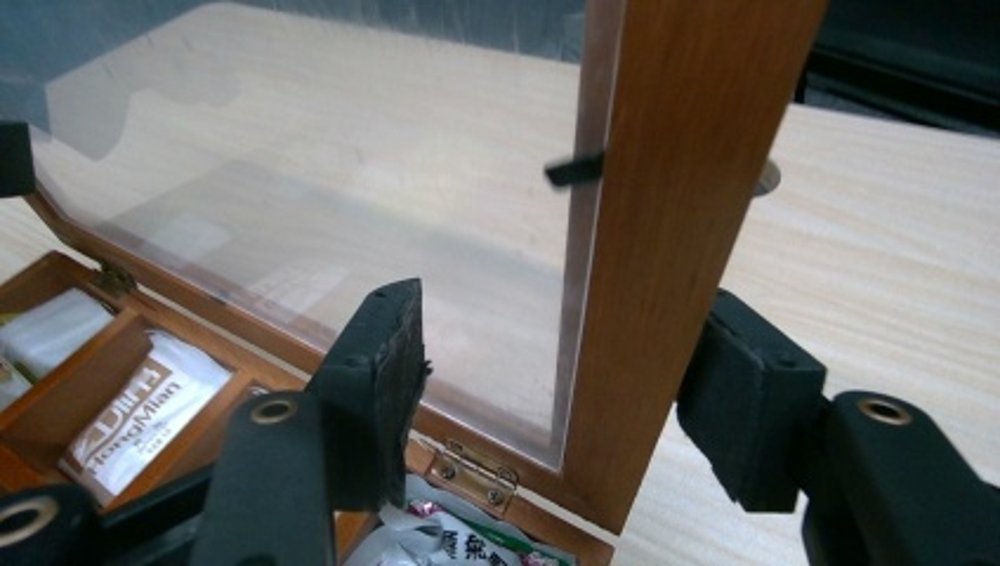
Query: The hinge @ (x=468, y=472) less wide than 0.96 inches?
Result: Yes
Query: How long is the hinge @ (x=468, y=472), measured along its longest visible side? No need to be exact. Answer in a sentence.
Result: It measures roughly 1 inch.
